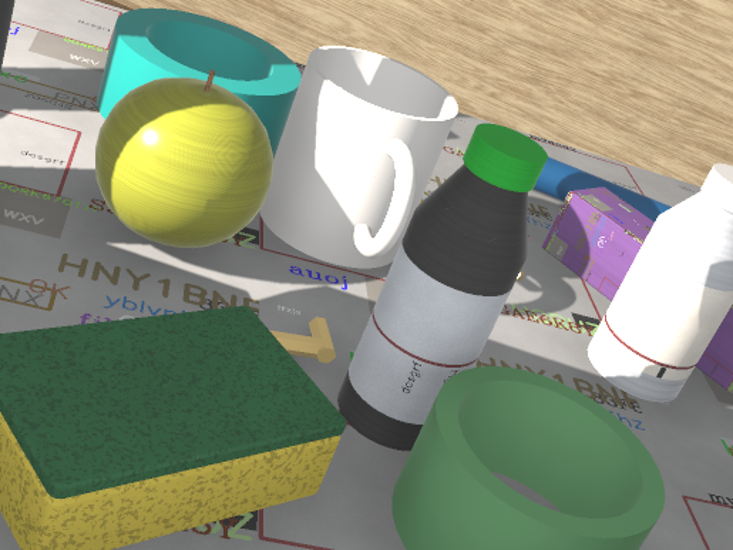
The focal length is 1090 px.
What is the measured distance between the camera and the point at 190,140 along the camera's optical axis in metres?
0.49

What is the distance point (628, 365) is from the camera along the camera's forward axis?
56.1 cm

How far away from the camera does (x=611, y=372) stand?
56.8 centimetres

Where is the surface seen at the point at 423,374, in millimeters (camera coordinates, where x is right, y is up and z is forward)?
(23, -40, 440)

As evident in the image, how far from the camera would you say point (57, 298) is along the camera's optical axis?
1.538 feet

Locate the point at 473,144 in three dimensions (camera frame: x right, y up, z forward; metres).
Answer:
(0.040, 0.049, 0.412)

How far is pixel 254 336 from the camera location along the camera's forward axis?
42.8 centimetres

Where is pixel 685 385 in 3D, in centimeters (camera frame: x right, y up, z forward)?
(17.5, -6.1, 59.5)

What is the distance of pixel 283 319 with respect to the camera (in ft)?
1.69

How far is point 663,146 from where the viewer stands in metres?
2.75

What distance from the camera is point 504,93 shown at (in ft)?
9.15

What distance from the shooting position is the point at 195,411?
1.242 feet

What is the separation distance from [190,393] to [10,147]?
0.783ft

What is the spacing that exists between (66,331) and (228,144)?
0.450 ft
